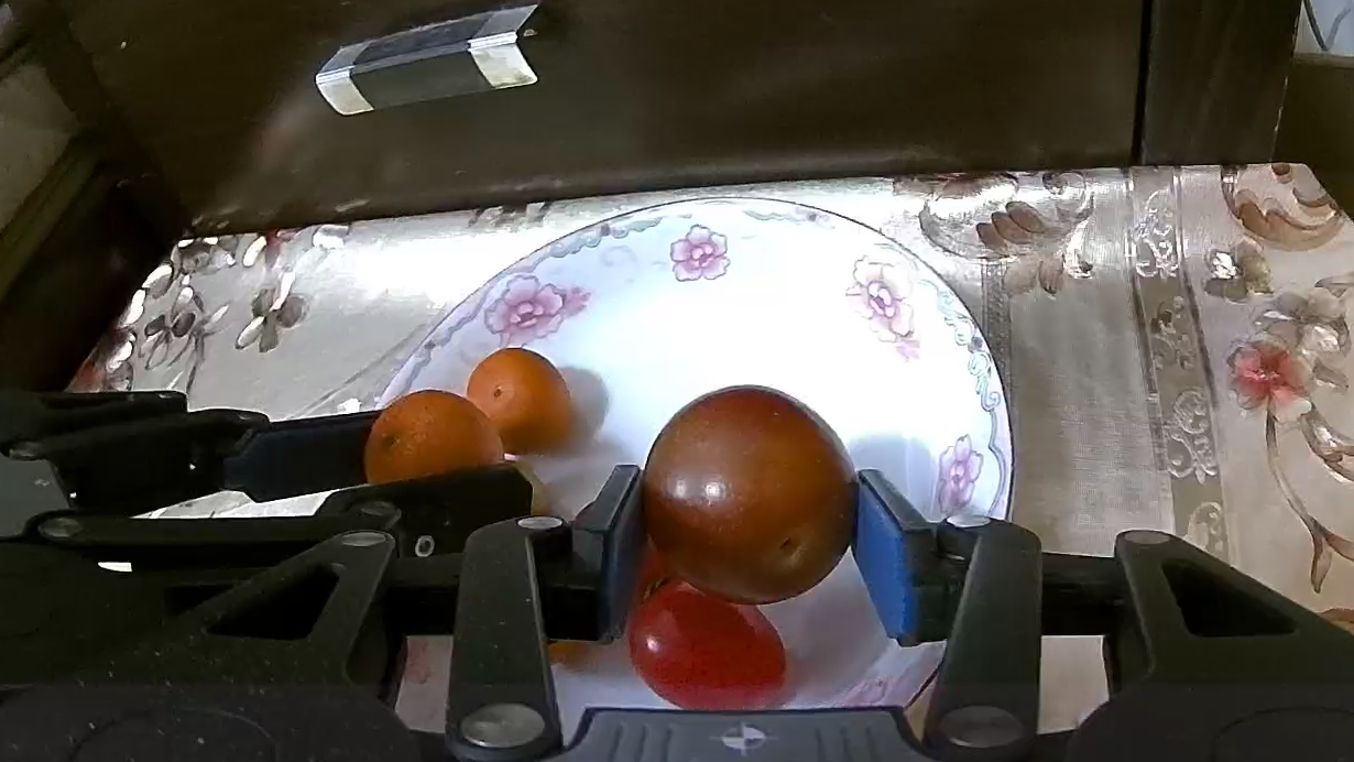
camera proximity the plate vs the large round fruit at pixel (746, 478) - the large round fruit
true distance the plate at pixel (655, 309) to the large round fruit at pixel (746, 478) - 13.5 cm
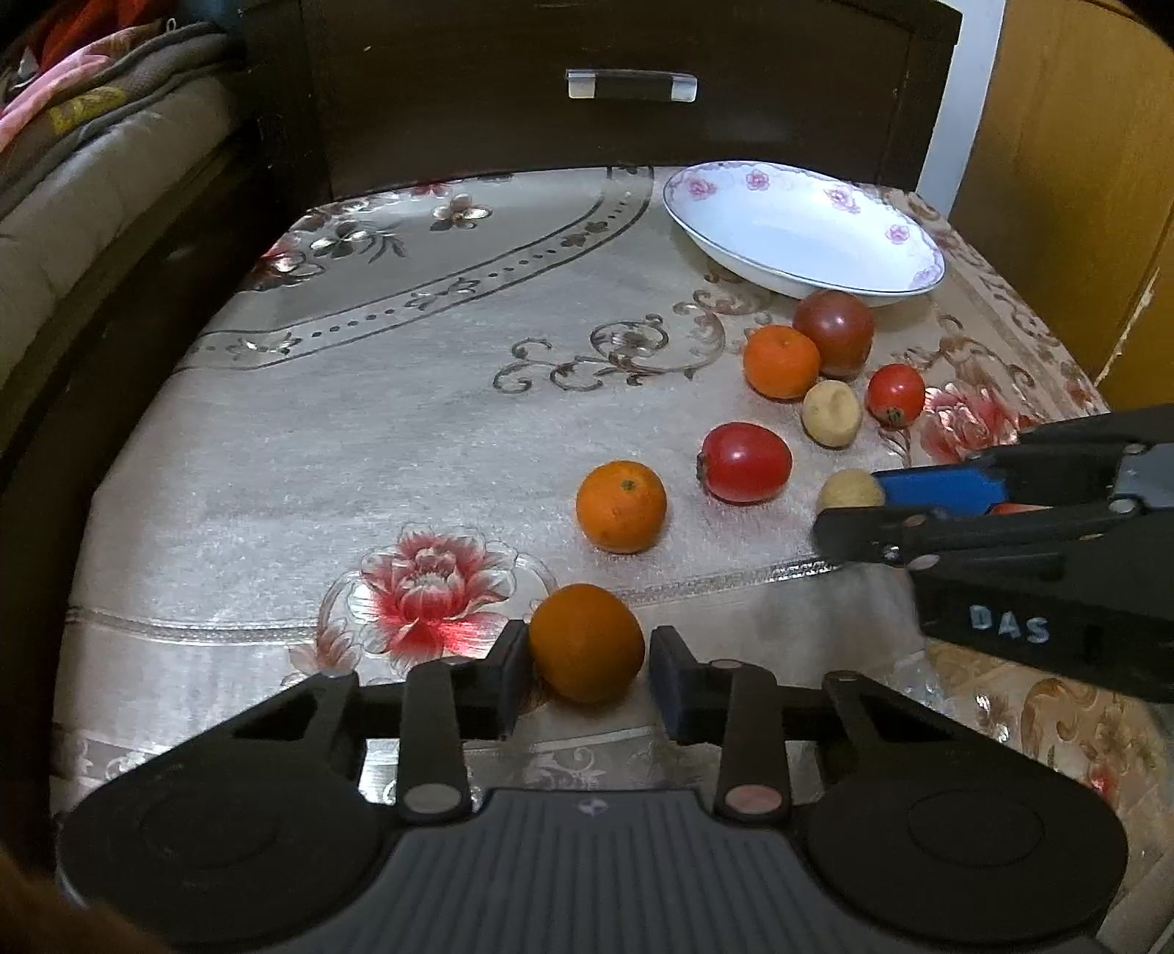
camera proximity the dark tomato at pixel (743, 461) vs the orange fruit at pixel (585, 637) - the orange fruit
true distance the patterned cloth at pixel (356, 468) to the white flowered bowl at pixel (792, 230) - 31.4 cm
